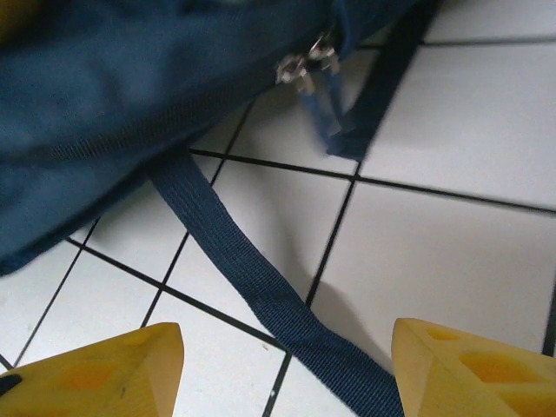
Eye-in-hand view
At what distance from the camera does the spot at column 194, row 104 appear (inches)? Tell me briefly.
Its depth is about 6.0 inches.
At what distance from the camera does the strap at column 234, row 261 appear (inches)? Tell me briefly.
Its depth is about 6.9 inches.
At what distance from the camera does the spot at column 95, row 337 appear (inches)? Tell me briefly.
Its depth is about 9.1 inches.
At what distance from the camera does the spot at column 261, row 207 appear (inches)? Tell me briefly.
Its depth is about 8.6 inches.
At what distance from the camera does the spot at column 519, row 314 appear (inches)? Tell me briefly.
Its depth is about 5.5 inches.
